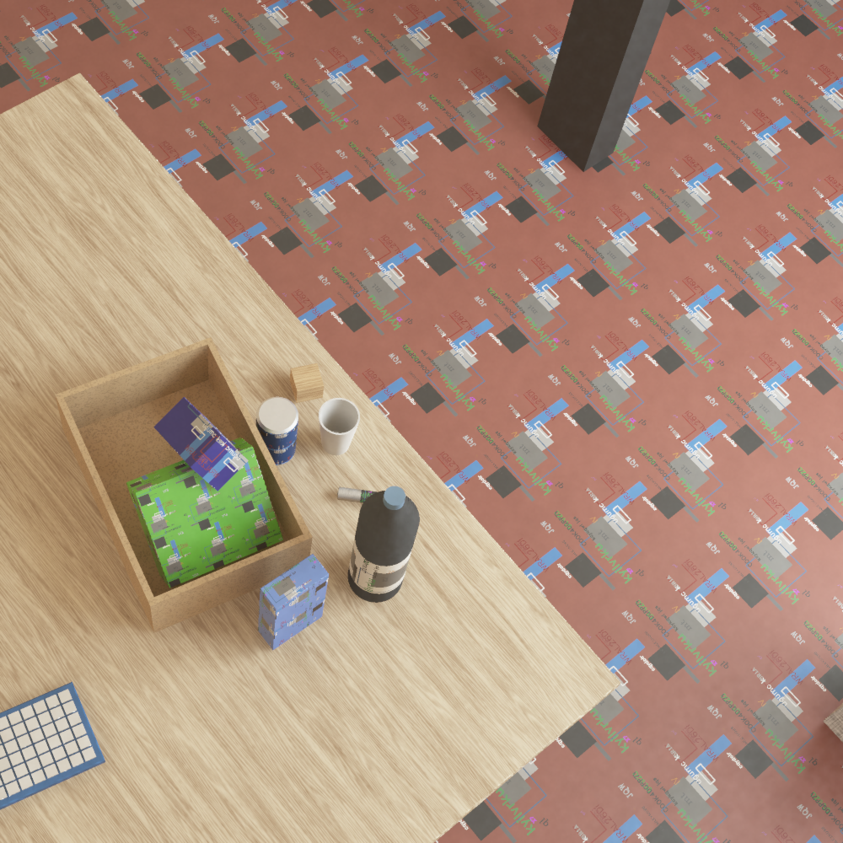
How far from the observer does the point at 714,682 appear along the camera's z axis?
293.4cm

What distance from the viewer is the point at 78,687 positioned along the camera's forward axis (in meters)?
2.162

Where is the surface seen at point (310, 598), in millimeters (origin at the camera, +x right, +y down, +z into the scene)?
(-163, 261, 2134)

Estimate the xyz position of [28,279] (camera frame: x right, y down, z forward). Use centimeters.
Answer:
(-66.9, -24.2, 247.0)

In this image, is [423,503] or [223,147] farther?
[223,147]

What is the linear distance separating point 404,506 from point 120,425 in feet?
1.885

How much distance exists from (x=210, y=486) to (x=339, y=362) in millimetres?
1019

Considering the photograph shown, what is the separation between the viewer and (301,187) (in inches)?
132.79

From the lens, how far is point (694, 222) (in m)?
3.458

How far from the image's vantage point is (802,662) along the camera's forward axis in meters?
2.976

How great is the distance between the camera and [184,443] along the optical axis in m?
2.170

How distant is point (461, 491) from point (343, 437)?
0.789m

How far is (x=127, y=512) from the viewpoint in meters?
2.295

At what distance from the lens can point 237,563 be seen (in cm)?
215.3

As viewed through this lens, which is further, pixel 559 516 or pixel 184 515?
pixel 559 516

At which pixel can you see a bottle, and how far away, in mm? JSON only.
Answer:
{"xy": [383, 544], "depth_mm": 2071}

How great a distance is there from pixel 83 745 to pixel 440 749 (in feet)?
1.721

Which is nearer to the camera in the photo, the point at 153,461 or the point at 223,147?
the point at 153,461
